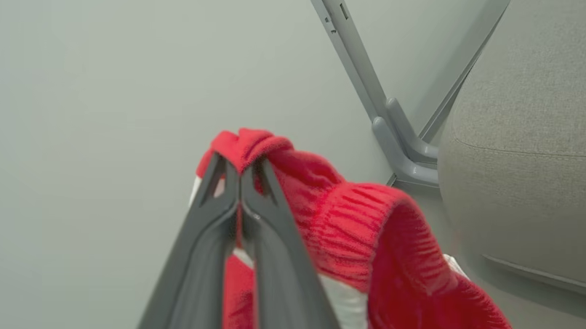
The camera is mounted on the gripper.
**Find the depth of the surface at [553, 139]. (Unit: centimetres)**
about 48.3cm

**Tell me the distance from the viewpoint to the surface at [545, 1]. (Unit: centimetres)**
about 66.2cm

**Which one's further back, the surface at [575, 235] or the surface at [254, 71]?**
the surface at [254, 71]

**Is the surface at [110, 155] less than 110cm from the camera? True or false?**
true

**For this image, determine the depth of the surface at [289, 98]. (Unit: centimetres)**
about 67.4cm

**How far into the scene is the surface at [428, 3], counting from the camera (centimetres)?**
about 94.0cm

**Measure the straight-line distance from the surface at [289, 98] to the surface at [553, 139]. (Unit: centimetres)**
about 38.7cm

